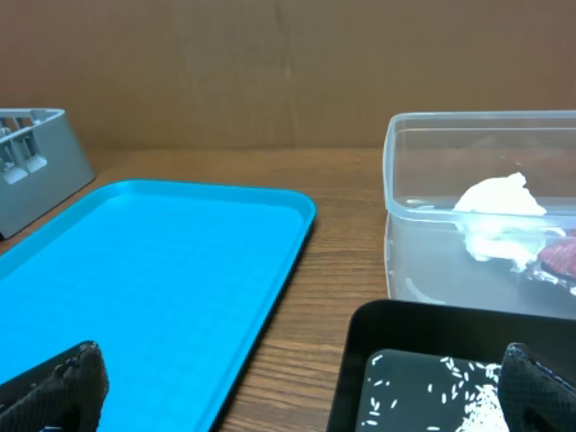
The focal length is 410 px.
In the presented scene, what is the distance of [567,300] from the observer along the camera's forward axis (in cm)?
28.8

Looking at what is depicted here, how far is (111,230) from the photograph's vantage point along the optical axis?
0.482 metres

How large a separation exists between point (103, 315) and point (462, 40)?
0.511m

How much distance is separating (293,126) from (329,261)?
29.1 cm

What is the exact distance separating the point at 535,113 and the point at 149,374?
0.406 meters

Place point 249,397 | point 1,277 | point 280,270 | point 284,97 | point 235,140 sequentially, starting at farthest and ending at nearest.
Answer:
point 235,140, point 284,97, point 1,277, point 280,270, point 249,397

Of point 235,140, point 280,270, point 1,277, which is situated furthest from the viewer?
point 235,140

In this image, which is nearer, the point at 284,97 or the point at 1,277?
the point at 1,277

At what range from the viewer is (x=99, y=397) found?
9.5 centimetres

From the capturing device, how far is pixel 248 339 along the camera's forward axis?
311mm

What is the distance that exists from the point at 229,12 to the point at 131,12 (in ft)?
0.475

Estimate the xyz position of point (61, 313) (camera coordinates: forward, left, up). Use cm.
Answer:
(37.3, 20.2, -8.7)

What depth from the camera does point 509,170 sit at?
0.413m

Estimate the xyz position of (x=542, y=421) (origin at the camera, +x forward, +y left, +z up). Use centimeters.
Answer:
(7.8, -5.0, -4.0)

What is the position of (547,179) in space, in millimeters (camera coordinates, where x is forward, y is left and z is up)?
(409, -264, 37)

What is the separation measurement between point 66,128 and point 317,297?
42.8 centimetres

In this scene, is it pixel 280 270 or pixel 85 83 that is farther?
pixel 85 83

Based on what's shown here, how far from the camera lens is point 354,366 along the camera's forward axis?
27.4 centimetres

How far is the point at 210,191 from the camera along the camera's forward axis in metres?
0.517

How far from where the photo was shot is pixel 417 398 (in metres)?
0.265

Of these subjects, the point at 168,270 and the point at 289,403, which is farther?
the point at 168,270

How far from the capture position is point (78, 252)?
0.454 metres

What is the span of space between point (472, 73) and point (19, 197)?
589mm
